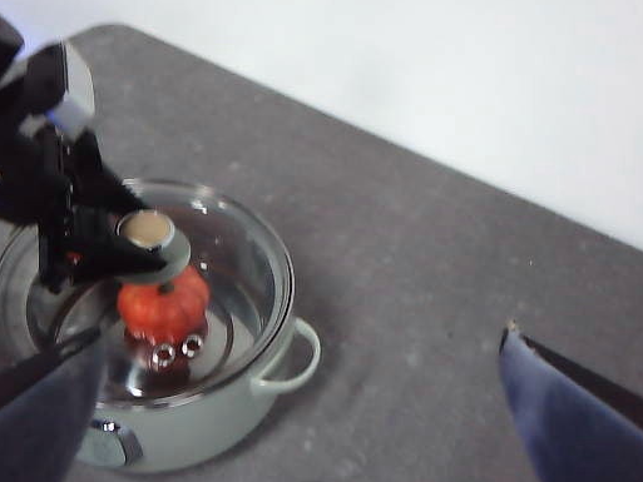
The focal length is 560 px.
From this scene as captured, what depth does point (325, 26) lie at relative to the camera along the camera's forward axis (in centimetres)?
82.6

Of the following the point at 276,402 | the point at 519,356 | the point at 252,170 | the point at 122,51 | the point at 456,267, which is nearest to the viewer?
the point at 519,356

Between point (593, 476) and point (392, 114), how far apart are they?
797 mm

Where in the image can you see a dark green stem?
[166,288]

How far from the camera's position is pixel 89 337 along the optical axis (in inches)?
4.59

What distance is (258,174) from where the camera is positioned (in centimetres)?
78.9

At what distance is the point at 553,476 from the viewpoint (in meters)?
0.111

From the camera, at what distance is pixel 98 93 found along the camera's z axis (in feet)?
2.861

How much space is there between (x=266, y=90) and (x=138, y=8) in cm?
28.9

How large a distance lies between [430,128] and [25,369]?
79.1cm

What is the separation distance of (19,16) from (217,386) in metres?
1.090

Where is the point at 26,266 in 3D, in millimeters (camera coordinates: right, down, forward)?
(-256, 22, 487)

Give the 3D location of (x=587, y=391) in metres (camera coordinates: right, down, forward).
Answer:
(0.046, 0.026, 0.101)

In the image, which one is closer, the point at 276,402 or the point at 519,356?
the point at 519,356

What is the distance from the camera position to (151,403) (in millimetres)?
402

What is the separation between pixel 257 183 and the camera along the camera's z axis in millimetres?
776

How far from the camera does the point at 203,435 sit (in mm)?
451

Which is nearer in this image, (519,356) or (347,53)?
(519,356)
